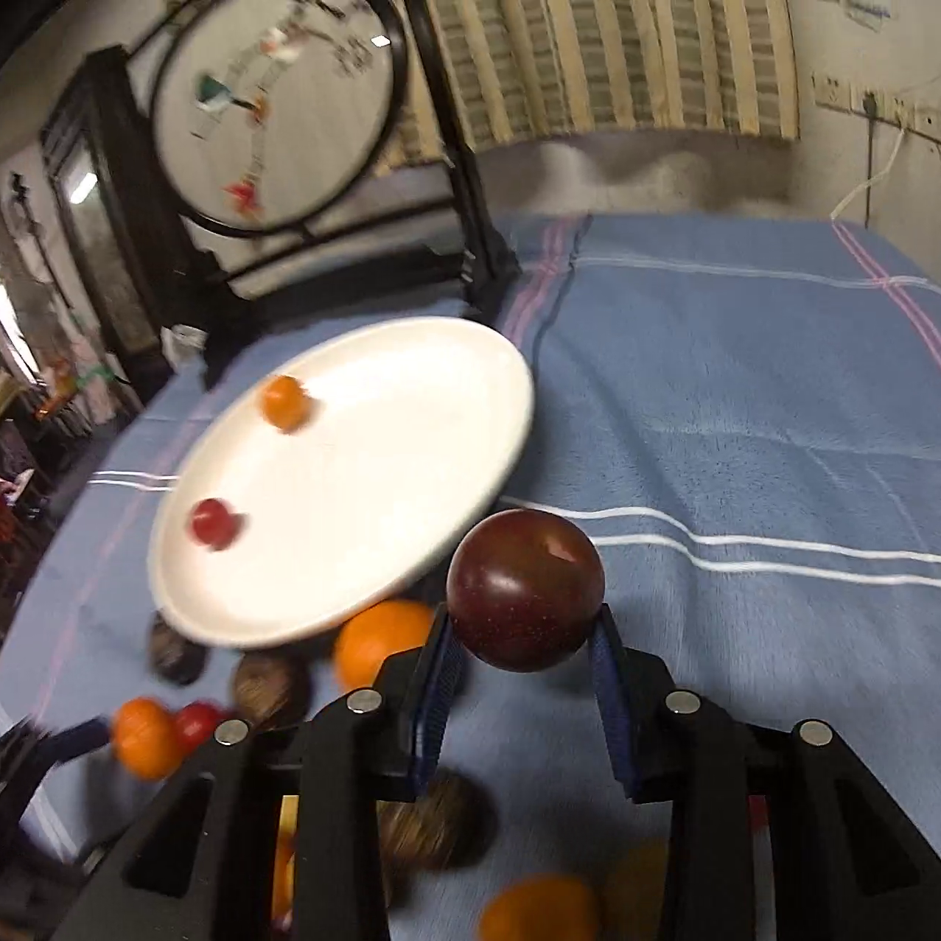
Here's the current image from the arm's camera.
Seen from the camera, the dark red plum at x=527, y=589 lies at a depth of 9.9 centimeters.
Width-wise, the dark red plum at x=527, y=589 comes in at 3.7 centimeters.
